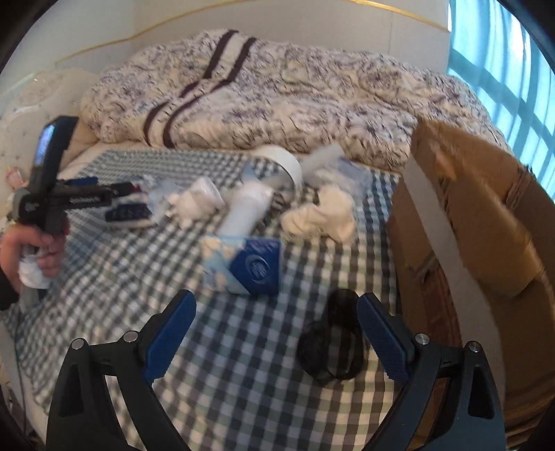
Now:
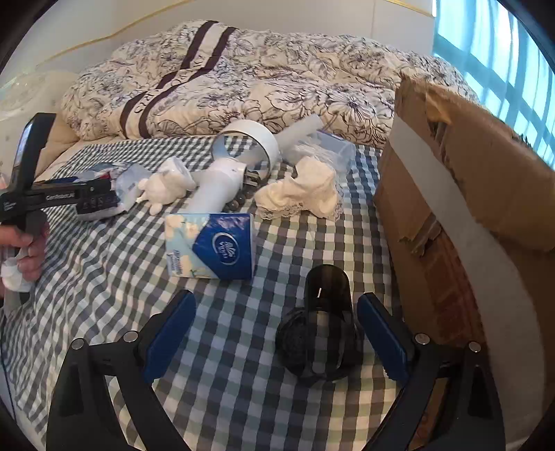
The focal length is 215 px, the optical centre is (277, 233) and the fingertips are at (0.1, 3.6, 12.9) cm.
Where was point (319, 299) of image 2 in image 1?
[335, 315]
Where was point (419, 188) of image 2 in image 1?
[425, 228]
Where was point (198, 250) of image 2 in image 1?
[234, 270]
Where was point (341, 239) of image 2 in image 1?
[355, 262]
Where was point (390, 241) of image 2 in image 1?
[397, 266]
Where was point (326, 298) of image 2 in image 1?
[340, 313]
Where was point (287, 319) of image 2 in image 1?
[307, 330]
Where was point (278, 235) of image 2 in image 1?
[301, 256]
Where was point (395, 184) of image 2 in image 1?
[405, 219]
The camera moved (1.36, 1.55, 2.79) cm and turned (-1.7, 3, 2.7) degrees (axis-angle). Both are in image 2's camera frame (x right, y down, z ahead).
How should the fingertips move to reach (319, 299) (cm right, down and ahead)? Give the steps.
Match in image 1: (335, 315)
Lens distortion: small
With the camera's turn undone = (335, 315) rotated by (1.7, -3, -2.7) degrees = (326, 304)
Disparity in x = 326 - 319 = 7 px, too small to triangulate
Depth by eye ≈ 14.5 cm
Right of the camera ≈ 3.0 cm
Down from the camera ≈ 4.7 cm
Offset = (right, down, depth) - fingertips = (3.0, 4.7, 14.5) - (0.1, 3.6, 12.9) = (2.9, 1.1, 1.6) cm
Between the fingers? maybe
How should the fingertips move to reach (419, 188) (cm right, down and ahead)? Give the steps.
Match in image 1: (425, 228)
Lens distortion: too large to triangulate
Depth by eye ≈ 11.6 cm
Right of the camera ≈ 9.4 cm
Down from the camera ≈ -3.0 cm
Offset = (right, down, depth) - fingertips = (9.4, -3.0, 11.6) - (0.1, 3.6, 12.9) = (9.3, -6.6, -1.3) cm
Between the fingers? no
